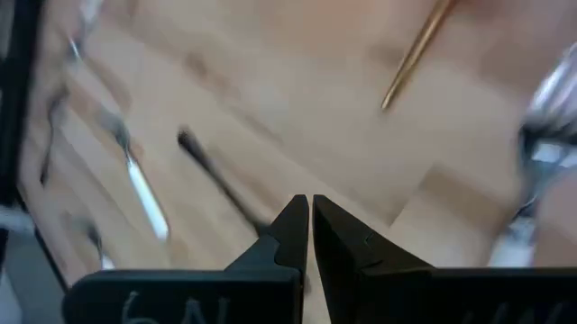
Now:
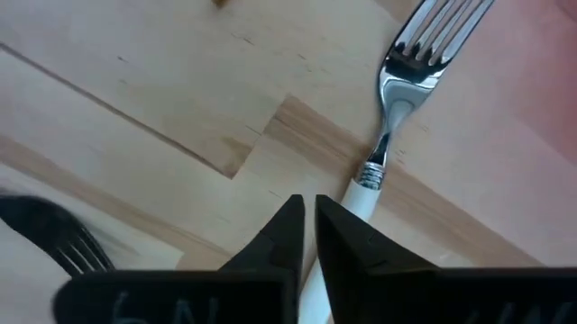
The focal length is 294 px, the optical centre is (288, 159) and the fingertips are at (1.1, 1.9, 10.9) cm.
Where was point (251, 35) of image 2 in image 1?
[407, 125]
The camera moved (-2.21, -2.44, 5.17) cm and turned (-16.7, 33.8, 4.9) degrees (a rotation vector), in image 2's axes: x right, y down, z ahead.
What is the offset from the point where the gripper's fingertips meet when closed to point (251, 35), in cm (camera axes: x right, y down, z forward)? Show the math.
Same point in image 1: (407, 125)
Lens distortion: small, but there's too little parallax to triangulate reliably
Depth ~ 11.1 cm
Right of the camera = (x - centre x) * depth / focal length = (251 - 288) * 11.1 / 294 = -1.4 cm
Down from the camera = (y - centre y) * depth / focal length = (35 - 159) * 11.1 / 294 = -4.7 cm
From the fingertips = (right, down, depth) - fingertips = (-1.4, -4.7, 11.1) - (1.1, 1.9, 10.9) = (-2.5, -6.6, 0.2) cm
Between the fingers? no
